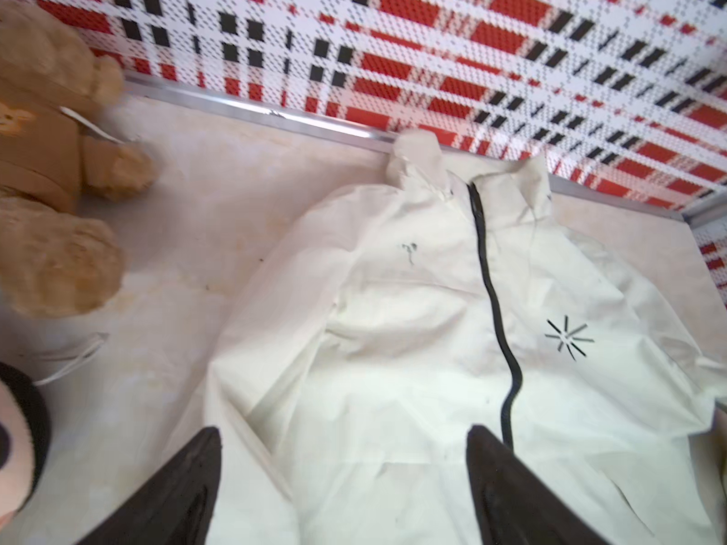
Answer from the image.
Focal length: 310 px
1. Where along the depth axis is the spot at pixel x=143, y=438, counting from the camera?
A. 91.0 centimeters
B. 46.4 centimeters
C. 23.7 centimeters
C
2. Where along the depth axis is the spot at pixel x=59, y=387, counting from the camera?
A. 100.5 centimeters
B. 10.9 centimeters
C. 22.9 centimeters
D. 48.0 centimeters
C
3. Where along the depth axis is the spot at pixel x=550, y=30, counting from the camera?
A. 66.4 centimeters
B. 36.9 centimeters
B
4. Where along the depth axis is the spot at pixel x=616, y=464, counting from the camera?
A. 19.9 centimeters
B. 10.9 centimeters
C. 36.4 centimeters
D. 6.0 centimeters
C
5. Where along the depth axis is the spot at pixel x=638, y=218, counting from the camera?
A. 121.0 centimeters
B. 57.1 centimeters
B
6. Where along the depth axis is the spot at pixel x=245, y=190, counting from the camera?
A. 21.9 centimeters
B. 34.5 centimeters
B
